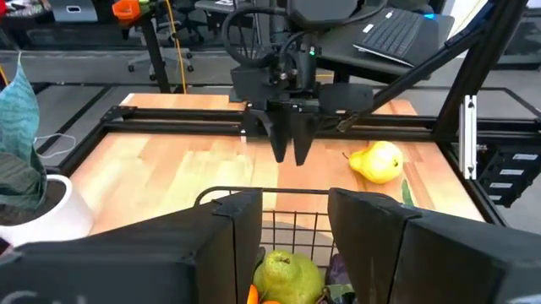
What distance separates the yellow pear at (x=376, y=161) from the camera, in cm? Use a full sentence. The depth of the yellow pear at (x=376, y=161) is 46.1 cm.
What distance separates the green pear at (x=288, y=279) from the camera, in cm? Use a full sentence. The depth of the green pear at (x=288, y=279) is 27.5 cm.
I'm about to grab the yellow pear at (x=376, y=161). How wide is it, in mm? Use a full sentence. The span of the yellow pear at (x=376, y=161) from edge to edge is 75 mm.
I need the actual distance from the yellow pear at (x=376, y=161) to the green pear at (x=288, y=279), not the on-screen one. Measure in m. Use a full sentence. The distance of the yellow pear at (x=376, y=161) from the green pear at (x=288, y=279) is about 0.269 m.
